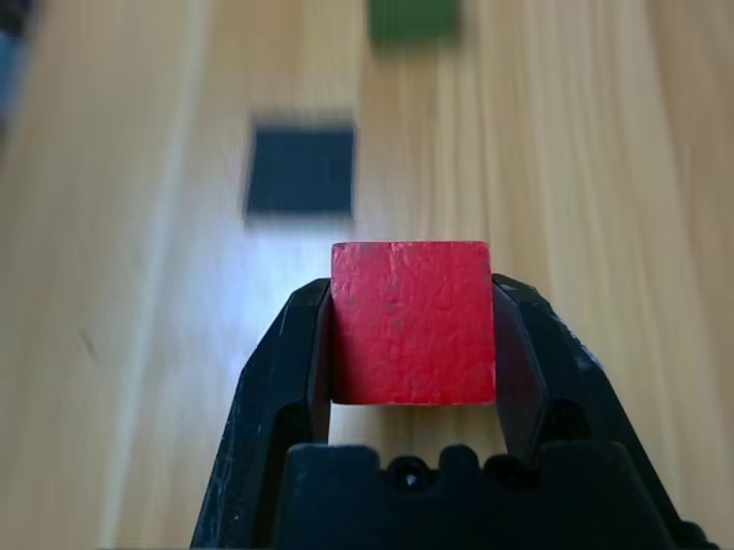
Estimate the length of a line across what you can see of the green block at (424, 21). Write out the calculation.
Real size ≈ 4.4 cm
Endpoints: (369, 21), (458, 21)
Apparent size = 458 − 369 = 89 px
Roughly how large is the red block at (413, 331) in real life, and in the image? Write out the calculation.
Real size ≈ 4.1 cm
Endpoints: (413, 242), (413, 403)
Apparent size = 403 − 242 = 161 px
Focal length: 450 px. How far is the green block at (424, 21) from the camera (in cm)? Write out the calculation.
Depth = focal length × real size ÷ apparent size = 450 × 4.4 ÷ 89 = 22.2 cm
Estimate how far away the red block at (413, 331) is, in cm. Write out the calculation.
Depth = focal length × real size ÷ apparent size = 450 × 4.1 ÷ 161 = 11.5 cm
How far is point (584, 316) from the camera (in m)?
0.170
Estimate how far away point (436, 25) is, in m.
0.215
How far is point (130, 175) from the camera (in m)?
0.197
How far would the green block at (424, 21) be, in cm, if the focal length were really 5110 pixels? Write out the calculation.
Depth = focal length × real size ÷ apparent size = 5110 × 4.4 ÷ 89 = 252.6 cm
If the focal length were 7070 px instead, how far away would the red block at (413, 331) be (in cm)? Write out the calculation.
Depth = focal length × real size ÷ apparent size = 7070 × 4.1 ÷ 161 = 180.0 cm
